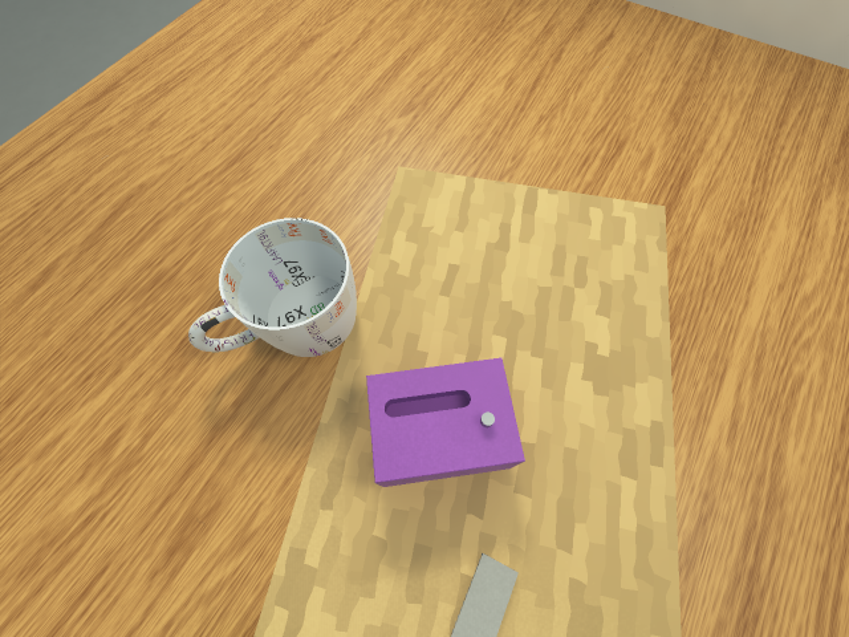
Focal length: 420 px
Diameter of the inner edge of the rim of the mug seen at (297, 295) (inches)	3.3 inches
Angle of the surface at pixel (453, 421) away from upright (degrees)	90 degrees
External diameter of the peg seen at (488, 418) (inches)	0.3 inches
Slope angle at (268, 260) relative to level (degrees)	85 degrees
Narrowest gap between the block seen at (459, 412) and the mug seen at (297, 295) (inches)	1.8 inches
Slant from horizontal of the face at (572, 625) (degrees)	0 degrees
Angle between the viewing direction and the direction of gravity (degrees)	25 degrees
